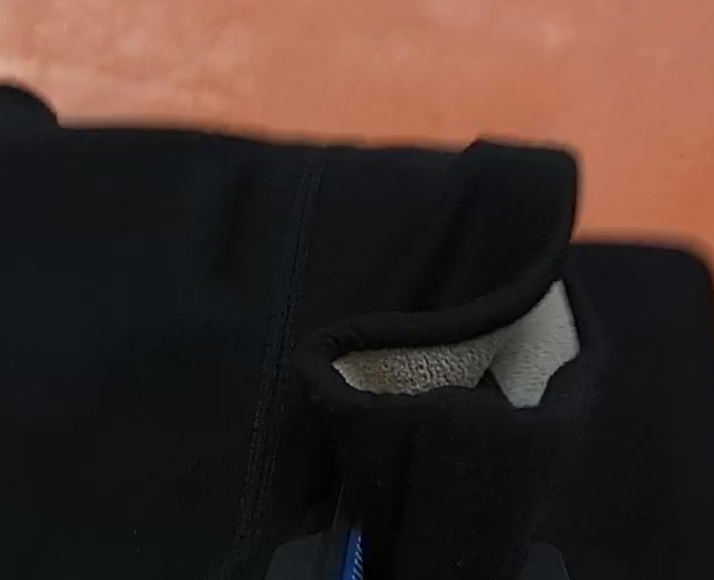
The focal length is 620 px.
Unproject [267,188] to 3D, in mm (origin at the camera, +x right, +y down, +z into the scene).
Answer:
(-32, -35, 216)

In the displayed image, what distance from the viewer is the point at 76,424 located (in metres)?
0.168

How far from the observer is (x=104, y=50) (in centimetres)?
30.2

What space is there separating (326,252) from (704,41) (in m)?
0.381

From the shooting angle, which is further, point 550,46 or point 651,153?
point 550,46

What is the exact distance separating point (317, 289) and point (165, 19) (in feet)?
0.753

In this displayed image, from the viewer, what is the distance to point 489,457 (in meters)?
0.075

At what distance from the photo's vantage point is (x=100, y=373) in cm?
17.6

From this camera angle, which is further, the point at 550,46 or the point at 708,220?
the point at 550,46

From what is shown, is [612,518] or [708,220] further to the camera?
[708,220]

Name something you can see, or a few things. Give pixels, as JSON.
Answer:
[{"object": "pants", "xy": [36, 366]}]

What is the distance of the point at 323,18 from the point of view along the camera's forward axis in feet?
1.094

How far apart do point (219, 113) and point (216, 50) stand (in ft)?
0.178

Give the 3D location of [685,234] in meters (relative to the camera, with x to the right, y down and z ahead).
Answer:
(0.152, -0.028, 0.262)

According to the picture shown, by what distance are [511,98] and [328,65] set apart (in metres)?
0.094

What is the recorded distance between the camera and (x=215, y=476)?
6.21 inches

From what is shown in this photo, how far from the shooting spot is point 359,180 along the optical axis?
0.209 metres

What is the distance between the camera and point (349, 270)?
7.46 inches
